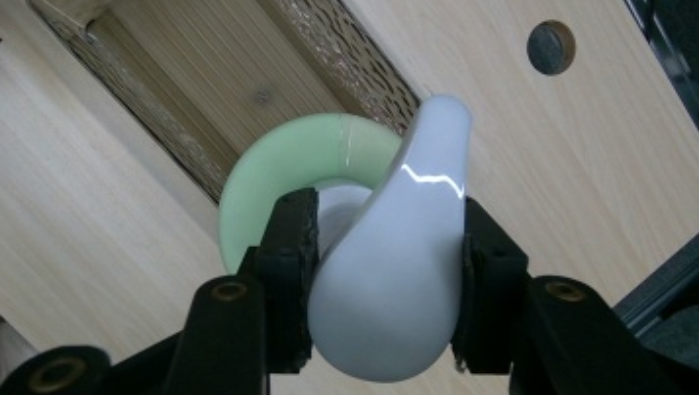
farther target (the point at (541, 32), the point at (232, 311)): The point at (541, 32).
lens-to-point at (128, 227) distance: 35 cm.
range to the point at (441, 306): 9 cm.
